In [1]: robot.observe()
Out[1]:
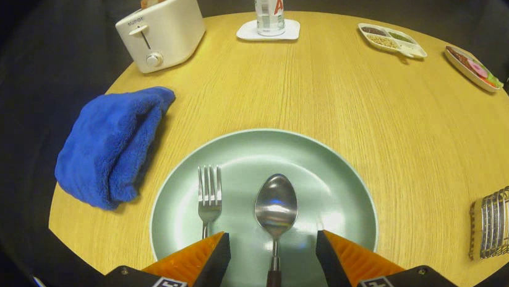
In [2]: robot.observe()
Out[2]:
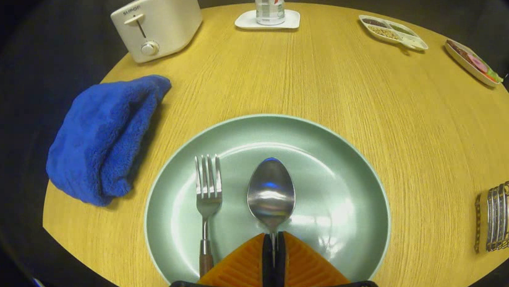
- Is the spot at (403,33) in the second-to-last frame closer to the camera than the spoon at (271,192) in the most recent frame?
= No.
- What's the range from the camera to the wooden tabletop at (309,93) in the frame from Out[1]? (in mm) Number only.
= 265
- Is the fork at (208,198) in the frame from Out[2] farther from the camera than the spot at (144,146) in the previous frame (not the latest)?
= No.
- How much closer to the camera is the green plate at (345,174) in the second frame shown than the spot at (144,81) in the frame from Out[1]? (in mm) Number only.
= 179
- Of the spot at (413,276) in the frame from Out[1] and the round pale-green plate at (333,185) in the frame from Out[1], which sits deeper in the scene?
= round pale-green plate at (333,185) in the frame from Out[1]
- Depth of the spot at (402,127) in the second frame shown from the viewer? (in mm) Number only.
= 196
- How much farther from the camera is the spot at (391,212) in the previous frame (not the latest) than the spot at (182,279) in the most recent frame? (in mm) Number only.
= 38
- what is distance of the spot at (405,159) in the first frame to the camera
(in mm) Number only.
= 187
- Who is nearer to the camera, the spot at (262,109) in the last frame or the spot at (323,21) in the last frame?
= spot at (262,109) in the last frame
